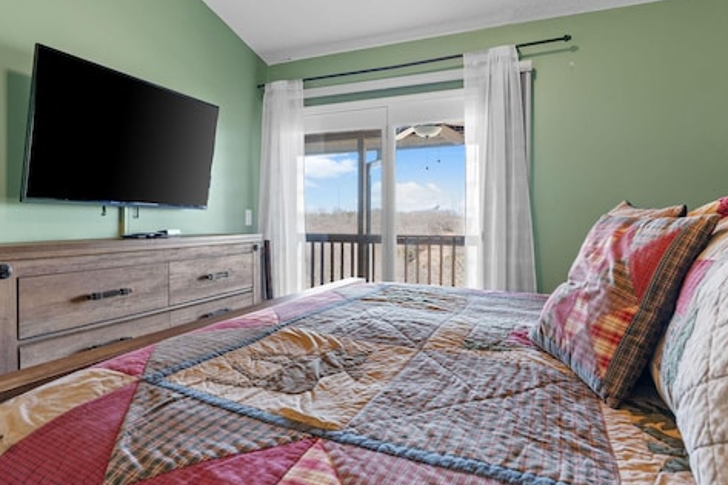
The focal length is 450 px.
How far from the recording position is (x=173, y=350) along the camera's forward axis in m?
1.03

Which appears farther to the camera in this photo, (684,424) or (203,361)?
(203,361)

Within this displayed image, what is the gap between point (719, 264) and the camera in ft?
2.48

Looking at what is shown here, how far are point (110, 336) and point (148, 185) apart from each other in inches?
37.6

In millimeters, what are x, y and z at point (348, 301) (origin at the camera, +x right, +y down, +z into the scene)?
(-59, 217, 1692)

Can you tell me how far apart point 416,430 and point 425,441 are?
36 mm

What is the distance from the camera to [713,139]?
106 inches

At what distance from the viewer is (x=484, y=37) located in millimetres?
3131

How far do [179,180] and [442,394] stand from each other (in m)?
2.47

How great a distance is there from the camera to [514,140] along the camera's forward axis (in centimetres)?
299

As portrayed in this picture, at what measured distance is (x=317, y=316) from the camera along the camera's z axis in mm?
1413

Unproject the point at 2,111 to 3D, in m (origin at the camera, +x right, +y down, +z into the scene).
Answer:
(-1.71, -0.62, 2.05)

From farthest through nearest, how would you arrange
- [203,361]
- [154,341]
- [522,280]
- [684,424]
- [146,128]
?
[522,280]
[146,128]
[154,341]
[203,361]
[684,424]

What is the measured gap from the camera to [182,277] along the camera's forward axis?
7.95 feet

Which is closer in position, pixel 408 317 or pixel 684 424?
pixel 684 424

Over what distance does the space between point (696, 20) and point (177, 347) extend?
3331mm

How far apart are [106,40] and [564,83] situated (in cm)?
287

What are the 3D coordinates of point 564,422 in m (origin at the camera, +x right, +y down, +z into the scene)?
(0.31, 0.28, 0.72)

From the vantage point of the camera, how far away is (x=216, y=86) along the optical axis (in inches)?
132

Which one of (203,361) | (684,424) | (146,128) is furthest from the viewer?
(146,128)

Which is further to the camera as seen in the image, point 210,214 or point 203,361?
point 210,214

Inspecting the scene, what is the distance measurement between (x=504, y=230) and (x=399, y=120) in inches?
45.8

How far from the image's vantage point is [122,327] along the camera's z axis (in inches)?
81.8
